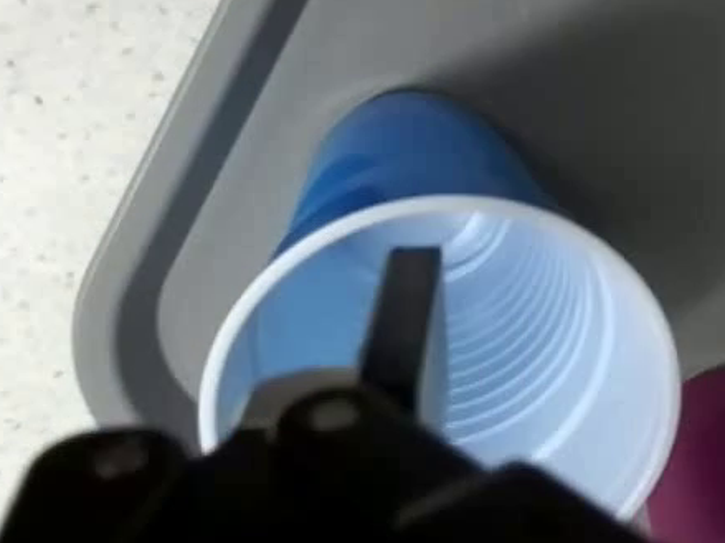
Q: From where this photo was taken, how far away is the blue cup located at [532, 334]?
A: About 291 millimeters
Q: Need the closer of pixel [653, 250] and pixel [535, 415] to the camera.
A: Pixel [535, 415]
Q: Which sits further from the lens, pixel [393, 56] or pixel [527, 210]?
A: Pixel [393, 56]
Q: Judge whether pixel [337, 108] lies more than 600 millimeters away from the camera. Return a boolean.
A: False
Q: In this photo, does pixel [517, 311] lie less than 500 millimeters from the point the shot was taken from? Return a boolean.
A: True
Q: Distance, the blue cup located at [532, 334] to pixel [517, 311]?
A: About 11 millimeters
